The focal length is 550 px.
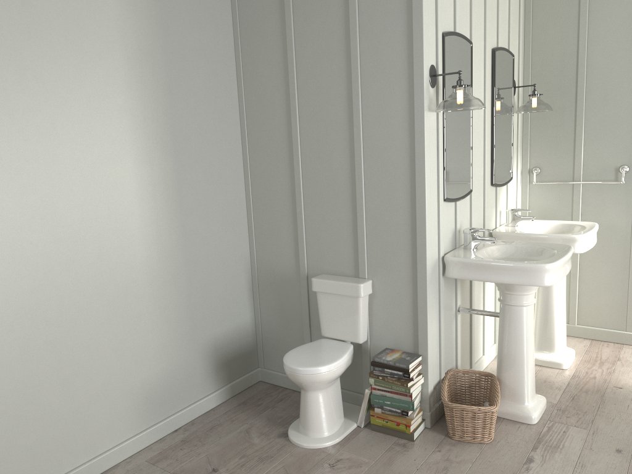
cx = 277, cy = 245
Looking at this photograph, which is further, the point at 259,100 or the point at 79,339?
the point at 259,100

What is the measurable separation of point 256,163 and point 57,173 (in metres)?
1.25

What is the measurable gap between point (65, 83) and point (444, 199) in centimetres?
192

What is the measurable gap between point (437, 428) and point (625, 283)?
1.92 m

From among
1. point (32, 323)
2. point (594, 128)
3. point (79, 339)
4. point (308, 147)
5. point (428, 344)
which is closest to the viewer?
point (32, 323)

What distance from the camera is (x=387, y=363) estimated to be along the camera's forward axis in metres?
2.77

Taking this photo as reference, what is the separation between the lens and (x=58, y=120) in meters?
2.40

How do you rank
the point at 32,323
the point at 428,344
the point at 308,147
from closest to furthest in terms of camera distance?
the point at 32,323 → the point at 428,344 → the point at 308,147

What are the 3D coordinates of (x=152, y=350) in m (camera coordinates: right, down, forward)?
(-0.66, 0.56, 2.90)

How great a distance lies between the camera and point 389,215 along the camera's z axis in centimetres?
282

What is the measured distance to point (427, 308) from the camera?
2.77m

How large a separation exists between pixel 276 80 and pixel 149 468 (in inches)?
85.6

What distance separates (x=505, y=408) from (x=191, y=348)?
68.9 inches

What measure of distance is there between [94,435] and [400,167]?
2.00 metres

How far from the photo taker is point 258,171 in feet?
10.8

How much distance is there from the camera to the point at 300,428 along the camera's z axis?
2899 millimetres

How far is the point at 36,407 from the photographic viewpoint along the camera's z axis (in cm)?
240

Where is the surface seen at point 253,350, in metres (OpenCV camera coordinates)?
(-0.16, 0.68, 3.56)

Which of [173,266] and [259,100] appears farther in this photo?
[259,100]

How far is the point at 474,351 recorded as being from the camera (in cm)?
339

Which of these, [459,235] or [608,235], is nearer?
[459,235]

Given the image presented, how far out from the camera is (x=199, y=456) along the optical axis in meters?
2.77

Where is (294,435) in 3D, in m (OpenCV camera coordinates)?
(0.08, 1.00, 2.87)
